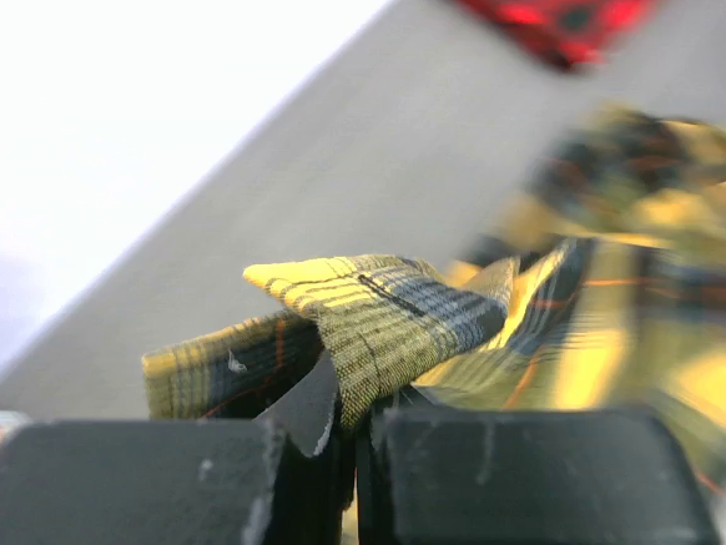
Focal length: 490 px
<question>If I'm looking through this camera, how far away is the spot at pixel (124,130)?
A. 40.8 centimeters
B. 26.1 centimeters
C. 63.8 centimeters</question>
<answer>A. 40.8 centimeters</answer>
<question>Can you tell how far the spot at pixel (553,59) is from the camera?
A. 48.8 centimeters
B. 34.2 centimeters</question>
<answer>A. 48.8 centimeters</answer>
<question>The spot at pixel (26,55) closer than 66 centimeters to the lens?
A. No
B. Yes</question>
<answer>B. Yes</answer>
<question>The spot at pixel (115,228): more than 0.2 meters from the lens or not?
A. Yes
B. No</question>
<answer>A. Yes</answer>
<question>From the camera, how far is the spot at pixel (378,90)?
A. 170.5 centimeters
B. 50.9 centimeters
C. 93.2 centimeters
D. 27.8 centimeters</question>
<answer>B. 50.9 centimeters</answer>
